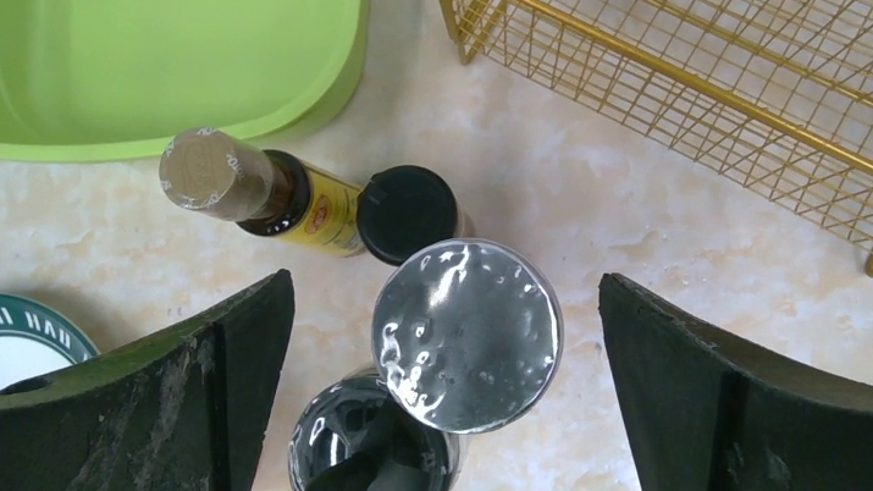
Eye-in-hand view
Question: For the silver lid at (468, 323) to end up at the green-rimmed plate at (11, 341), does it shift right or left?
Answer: left

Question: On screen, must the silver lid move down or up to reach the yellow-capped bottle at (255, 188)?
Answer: up

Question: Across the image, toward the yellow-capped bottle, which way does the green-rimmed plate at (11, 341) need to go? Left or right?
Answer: right

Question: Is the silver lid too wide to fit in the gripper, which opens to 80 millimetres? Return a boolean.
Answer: false

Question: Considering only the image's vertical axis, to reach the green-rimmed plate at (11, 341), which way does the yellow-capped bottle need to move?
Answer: down

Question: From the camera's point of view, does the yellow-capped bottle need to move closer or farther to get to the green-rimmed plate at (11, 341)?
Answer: farther

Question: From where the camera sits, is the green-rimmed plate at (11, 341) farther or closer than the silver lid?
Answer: farther

